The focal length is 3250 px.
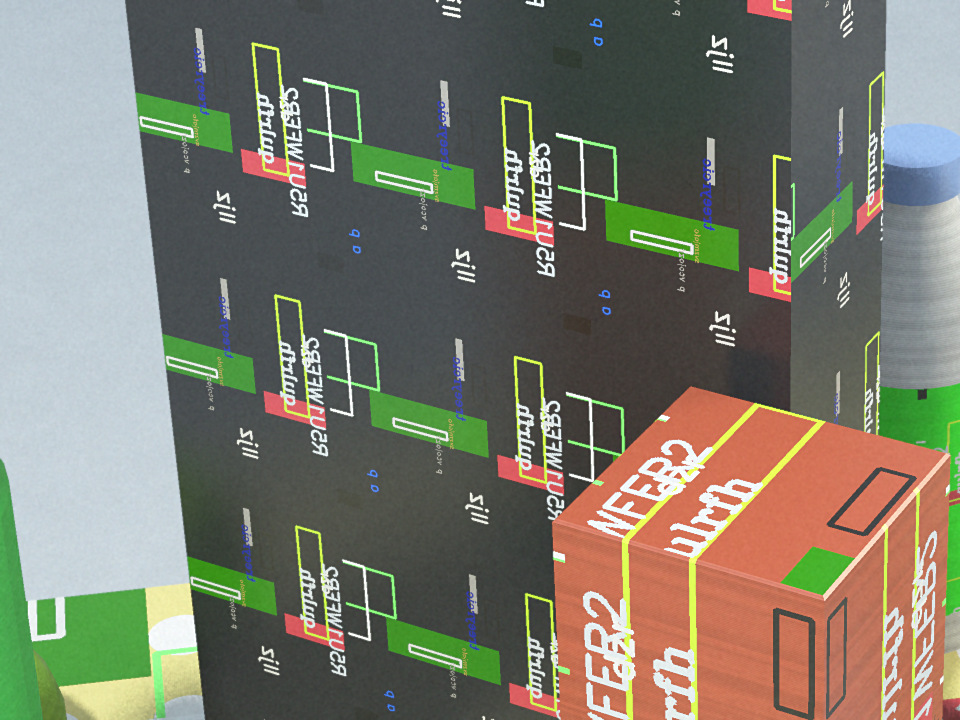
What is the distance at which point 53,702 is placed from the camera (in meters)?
0.973

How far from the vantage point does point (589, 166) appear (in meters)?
0.819

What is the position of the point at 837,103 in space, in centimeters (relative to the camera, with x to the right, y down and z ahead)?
(8.8, -6.3, 80.4)

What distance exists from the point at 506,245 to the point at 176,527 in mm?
1814

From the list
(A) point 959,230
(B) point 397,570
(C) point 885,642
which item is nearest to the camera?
(C) point 885,642

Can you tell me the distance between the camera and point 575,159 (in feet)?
2.693

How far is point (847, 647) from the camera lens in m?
0.758

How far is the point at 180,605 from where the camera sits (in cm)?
109.9

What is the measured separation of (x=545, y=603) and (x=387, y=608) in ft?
0.183

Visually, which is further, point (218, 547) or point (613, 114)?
point (218, 547)

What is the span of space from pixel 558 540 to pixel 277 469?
174mm

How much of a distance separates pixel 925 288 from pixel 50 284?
6.807 feet

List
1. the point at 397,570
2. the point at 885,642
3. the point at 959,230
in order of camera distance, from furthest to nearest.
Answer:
the point at 959,230, the point at 397,570, the point at 885,642

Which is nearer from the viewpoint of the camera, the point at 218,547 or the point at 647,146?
the point at 647,146

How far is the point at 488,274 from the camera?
854 mm

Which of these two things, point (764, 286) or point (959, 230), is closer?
point (764, 286)

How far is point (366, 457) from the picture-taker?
90.8 centimetres

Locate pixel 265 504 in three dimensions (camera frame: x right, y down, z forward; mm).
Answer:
(-62, 42, 938)

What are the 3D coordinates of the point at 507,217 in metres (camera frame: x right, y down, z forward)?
(0.007, -0.037, 0.841)

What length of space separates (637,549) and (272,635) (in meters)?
0.227

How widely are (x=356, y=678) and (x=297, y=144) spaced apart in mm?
174

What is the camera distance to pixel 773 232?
799 mm

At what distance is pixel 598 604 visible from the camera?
77.6cm
